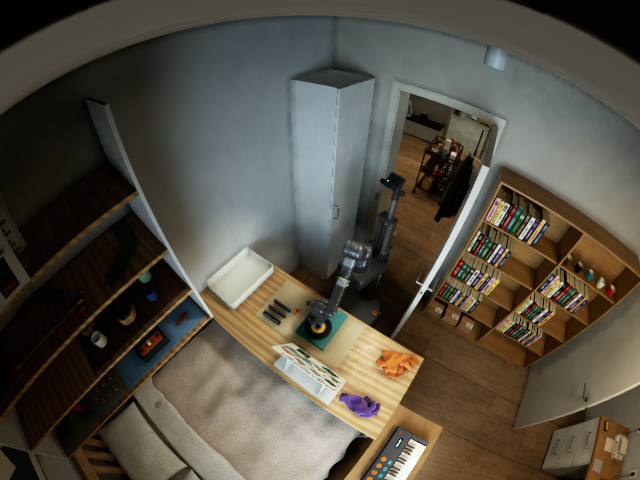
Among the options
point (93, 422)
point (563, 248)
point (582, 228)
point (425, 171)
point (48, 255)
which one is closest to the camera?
point (48, 255)

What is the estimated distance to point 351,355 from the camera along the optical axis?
157.9cm

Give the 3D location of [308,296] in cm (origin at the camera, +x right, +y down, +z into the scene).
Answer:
(-8.1, 39.8, 186.0)

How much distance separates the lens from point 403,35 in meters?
1.369

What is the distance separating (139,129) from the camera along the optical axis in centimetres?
96.0

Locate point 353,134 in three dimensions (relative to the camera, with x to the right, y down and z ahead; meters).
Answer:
(0.244, -0.769, 1.839)

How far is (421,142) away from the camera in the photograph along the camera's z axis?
5382 millimetres

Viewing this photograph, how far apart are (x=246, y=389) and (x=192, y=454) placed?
0.643 metres

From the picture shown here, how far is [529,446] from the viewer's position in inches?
60.20

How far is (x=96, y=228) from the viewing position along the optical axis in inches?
38.29

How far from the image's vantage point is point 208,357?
1.754m

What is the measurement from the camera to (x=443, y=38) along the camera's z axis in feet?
4.037

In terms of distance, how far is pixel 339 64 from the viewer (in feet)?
5.891

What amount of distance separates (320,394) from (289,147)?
1729 millimetres

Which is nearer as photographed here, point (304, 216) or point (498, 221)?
point (498, 221)

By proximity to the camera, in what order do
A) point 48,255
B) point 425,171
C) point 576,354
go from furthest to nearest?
1. point 425,171
2. point 576,354
3. point 48,255

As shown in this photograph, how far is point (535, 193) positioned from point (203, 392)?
2644 mm

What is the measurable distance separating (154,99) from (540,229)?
2330 mm

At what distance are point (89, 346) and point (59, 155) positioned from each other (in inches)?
35.24

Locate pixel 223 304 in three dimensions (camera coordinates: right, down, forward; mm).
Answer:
(-691, 462, 1796)

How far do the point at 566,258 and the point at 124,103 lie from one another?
2.717 meters

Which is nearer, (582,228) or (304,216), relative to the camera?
(582,228)

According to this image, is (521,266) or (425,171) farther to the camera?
(425,171)
